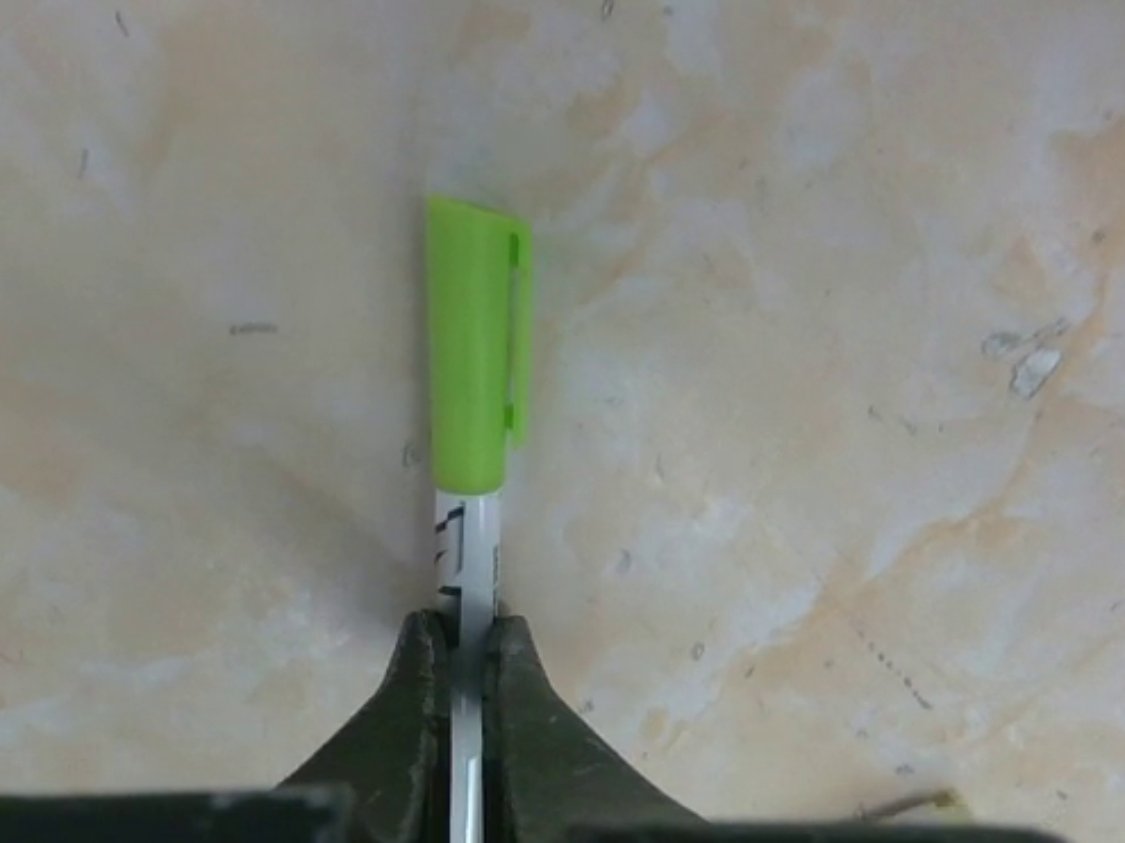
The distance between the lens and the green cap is 0.123 metres.
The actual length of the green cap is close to 0.042 metres.
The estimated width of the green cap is 0.015 metres.
